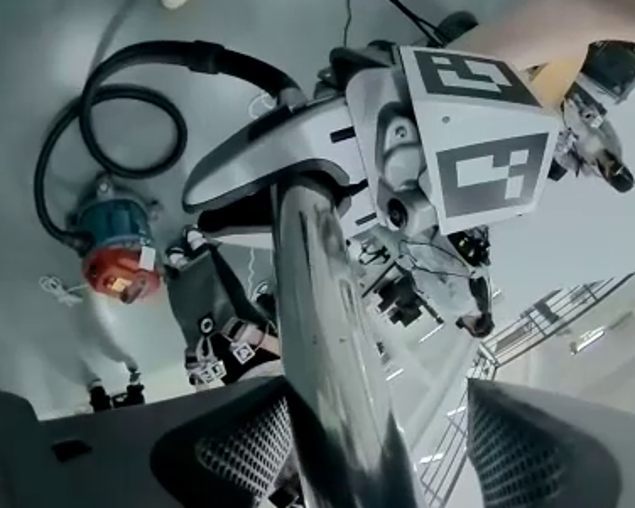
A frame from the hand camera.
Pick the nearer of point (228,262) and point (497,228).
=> point (228,262)
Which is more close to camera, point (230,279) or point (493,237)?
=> point (230,279)
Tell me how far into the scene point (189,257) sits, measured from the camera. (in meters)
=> 1.57
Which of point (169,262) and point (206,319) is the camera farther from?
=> point (169,262)
